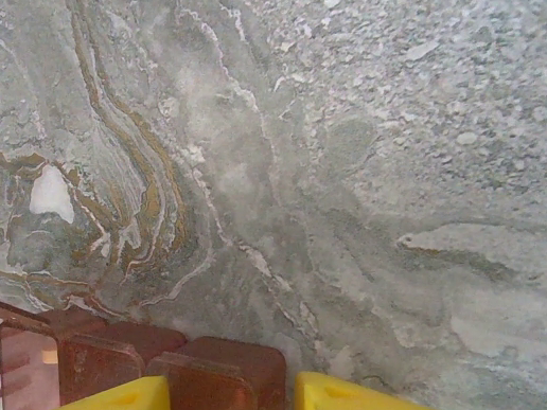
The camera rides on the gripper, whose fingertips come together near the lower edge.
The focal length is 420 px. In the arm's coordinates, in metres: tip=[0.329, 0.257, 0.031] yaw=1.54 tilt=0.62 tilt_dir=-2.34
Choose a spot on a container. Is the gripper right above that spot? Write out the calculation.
Container: pixel (116, 359)
Where the gripper would land: (232, 394)
Gap right in the image ≈ -0.030 m
Gap up in the image ≈ 0.006 m
Image right, in the arm's axes = (cos(yaw), sin(yaw)) = (cos(1.54), sin(1.54)) = (0.031, 1.000)
Image up, in the arm's axes = (-sin(yaw), cos(yaw)) = (-1.000, 0.031)
Move = gap right × image right + gap up × image up = -0.030 × (0.031, 1.000) + 0.006 × (-1.000, 0.031) = (-0.007, -0.030) m
Goal = tip + move = (0.329, 0.257) + (-0.007, -0.030) = (0.322, 0.227) m
Distance to move = √((-0.007)² + (-0.030)²) = 0.031 m
Lined up (within 0.02 m)? 0.031 ≥ 0.02, so no
